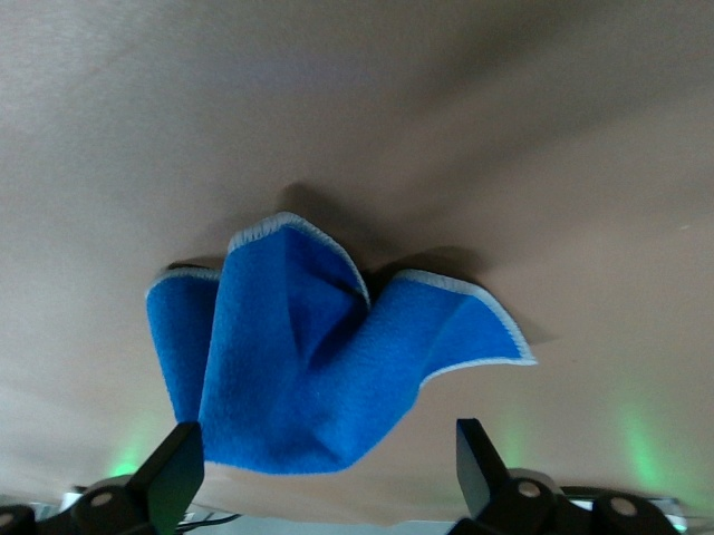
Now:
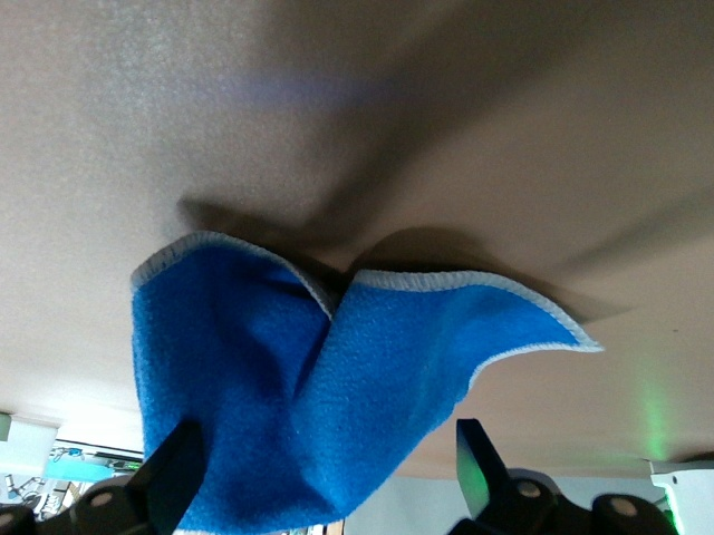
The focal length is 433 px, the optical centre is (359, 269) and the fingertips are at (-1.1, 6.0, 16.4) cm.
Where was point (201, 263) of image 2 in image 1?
[283, 239]
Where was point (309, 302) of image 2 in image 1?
[343, 291]
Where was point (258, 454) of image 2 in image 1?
[282, 408]
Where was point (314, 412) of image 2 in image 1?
[349, 372]
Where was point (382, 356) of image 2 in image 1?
[415, 333]
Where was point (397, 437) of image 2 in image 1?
[398, 405]
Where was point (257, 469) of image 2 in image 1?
[280, 420]
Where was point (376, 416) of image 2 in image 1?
[396, 381]
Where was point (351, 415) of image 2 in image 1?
[381, 377]
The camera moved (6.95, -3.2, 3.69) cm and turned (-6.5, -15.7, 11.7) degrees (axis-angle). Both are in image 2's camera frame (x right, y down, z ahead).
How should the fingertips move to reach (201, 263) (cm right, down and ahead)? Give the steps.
Same point in image 1: (283, 239)
Lens distortion: small
Without the rotation = (283, 239) rotated by (6.5, 15.7, -11.7) degrees = (392, 194)
Shift in x = 392 - 201 = 191 px
Pixels from centre = 392 - 359 = 33 px
Depth = (focal length × move right - pixels from centre × move ahead) / shift = (433 × 6.95 - 33 × 3.69) / 191 = (3009.35 - 121.77) / 191 = 2887.58 / 191 = 15.1 cm
Right of the camera = (x - centre x) × depth / focal length = (201 - 359) × 15.1 / 433 = -5.5 cm
Down from the camera = (y - centre y) × depth / focal length = (263 - 269) × 15.1 / 433 = -0.2 cm
Offset = (right, down, depth) - fingertips = (-5.5, -0.2, 15.1) - (-1.1, 6.0, 16.4) = (-4.4, -6.2, -1.3) cm
Between the fingers? no
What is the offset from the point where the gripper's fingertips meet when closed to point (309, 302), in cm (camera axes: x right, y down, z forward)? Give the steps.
Same point in image 1: (343, 291)
Lens distortion: small
Without the rotation = (343, 291) rotated by (6.5, 15.7, -11.7) degrees = (463, 232)
Shift in x = 463 - 309 = 154 px
Pixels from centre = 463 - 359 = 104 px
Depth = (focal length × move right - pixels from centre × move ahead) / shift = (433 × 6.95 - 104 × 3.69) / 154 = (3009.35 - 383.76) / 154 = 2625.59 / 154 = 17.0 cm
Right of the camera = (x - centre x) × depth / focal length = (309 - 359) × 17.0 / 433 = -2.0 cm
Down from the camera = (y - centre y) × depth / focal length = (302 - 269) × 17.0 / 433 = 1.3 cm
Offset = (right, down, depth) - fingertips = (-2.0, 1.3, 17.0) - (-1.1, 6.0, 16.4) = (-0.9, -4.7, 0.6) cm
Between the fingers? no
